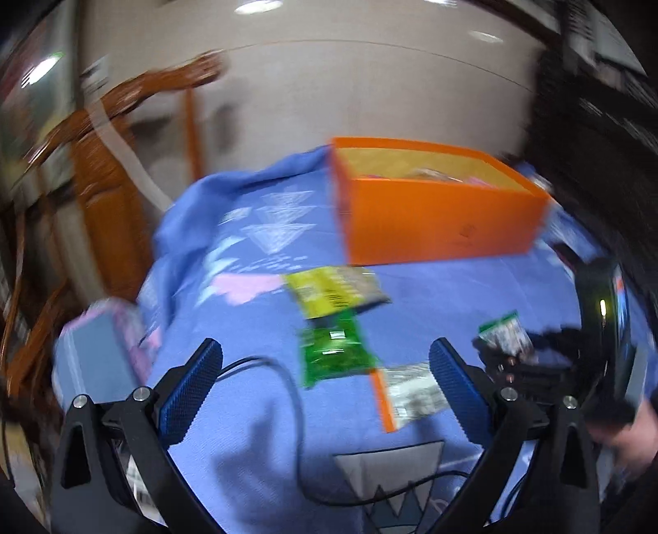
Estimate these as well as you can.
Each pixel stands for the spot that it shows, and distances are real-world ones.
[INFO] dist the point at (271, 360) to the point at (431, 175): 34.9 centimetres.
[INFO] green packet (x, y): (335, 353)
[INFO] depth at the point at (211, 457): 14.8 centimetres.
